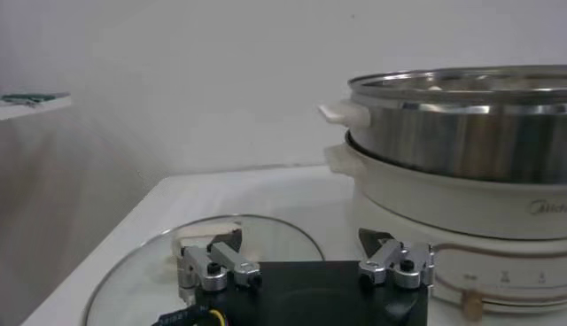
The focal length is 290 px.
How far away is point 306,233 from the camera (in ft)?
1.476

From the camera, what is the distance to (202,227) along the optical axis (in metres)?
0.350

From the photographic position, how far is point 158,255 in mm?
418

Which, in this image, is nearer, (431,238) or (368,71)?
(431,238)

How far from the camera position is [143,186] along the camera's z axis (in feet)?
2.392

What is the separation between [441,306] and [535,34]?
650mm

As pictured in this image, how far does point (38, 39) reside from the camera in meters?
0.608

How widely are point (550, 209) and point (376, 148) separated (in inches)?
5.92

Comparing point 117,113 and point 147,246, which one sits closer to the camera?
point 147,246

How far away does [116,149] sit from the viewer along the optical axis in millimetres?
694

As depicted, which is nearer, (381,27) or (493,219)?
(493,219)

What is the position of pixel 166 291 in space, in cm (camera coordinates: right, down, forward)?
(-14.6, 15.3, 35.1)

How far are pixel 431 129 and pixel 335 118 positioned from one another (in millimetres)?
96

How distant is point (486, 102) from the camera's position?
220 millimetres

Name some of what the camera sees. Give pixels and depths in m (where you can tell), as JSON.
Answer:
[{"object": "glass cover", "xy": [132, 275]}, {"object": "steamer", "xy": [461, 124], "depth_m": 0.233}]

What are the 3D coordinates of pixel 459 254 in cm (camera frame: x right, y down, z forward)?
(16.3, 8.4, 27.2)

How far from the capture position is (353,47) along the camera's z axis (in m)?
0.622

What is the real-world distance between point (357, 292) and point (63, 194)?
2.760 ft
